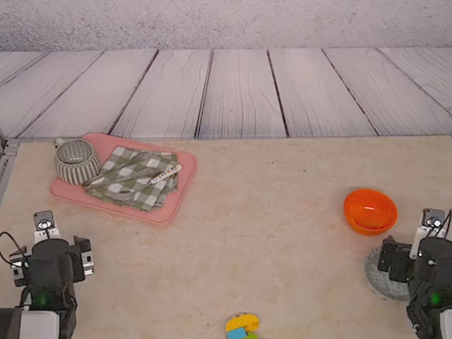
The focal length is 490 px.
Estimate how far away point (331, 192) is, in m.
1.128
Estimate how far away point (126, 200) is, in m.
1.088
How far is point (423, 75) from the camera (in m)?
1.139
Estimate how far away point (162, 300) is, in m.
0.968
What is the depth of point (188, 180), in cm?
114.1
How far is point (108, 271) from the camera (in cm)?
99.6
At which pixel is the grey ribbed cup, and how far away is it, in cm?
(78, 163), 109.1 cm
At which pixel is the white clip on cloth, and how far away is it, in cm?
(172, 169), 114.4 cm
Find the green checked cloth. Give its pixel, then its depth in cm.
(145, 180), 113.4 cm
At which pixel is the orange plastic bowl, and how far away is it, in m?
(371, 212), 1.058 m
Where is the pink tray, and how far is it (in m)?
(149, 182), 1.129 m
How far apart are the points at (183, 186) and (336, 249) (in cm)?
36.6
